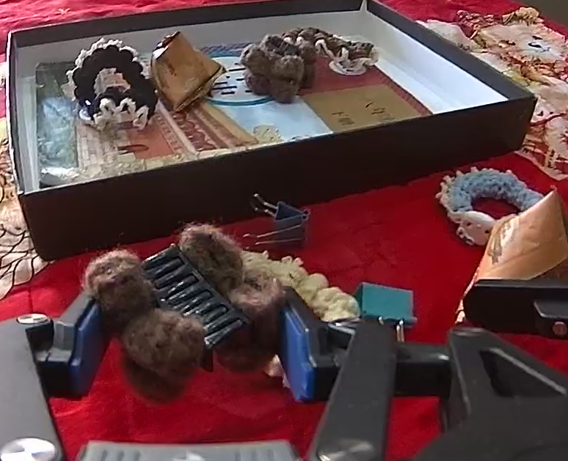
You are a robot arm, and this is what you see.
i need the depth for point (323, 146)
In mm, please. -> 267 millimetres
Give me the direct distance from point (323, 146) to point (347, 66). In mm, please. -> 165 millimetres
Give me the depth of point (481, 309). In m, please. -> 0.181 metres
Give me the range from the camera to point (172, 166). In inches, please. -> 9.3 inches
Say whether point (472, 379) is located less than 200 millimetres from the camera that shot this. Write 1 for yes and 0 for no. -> 1
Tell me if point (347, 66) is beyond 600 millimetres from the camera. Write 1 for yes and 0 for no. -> 0
